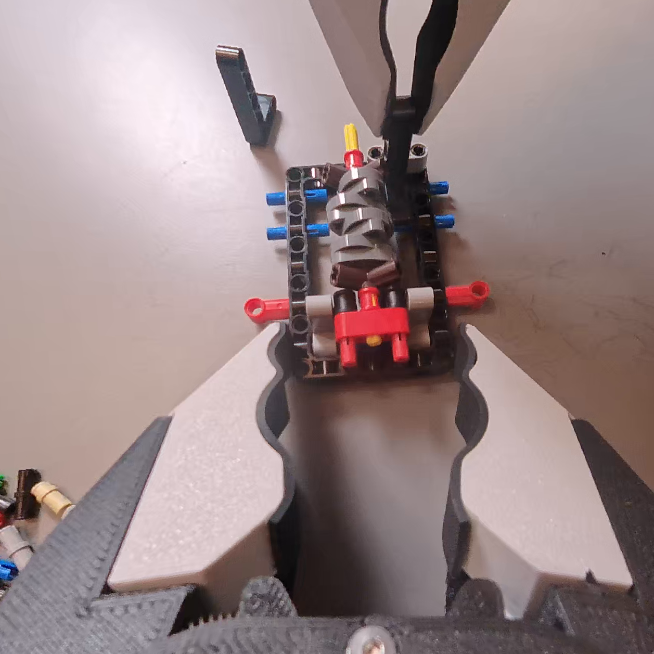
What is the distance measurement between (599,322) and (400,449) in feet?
0.292

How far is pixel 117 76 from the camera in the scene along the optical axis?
21.5cm

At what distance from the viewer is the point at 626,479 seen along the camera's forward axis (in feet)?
0.227

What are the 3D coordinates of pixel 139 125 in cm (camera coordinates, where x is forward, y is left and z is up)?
(20.4, 7.9, 8.6)

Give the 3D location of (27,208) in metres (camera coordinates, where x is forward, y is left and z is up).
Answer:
(0.193, 0.119, 0.046)

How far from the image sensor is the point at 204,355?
0.526ft

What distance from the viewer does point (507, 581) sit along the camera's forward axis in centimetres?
6.0

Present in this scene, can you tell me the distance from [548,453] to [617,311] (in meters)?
0.102

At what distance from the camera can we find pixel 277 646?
48 millimetres

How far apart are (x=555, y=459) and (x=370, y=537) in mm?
76

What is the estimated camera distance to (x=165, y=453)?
0.085 metres

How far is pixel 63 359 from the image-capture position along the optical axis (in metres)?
0.166

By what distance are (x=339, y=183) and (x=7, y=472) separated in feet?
0.490

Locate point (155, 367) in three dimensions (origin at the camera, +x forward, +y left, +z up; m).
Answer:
(0.161, 0.061, -0.016)

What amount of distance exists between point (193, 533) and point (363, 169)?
11.8 centimetres

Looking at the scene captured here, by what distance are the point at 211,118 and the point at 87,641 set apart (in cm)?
19.7

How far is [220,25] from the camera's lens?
22.2 cm

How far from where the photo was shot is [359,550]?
0.129 metres
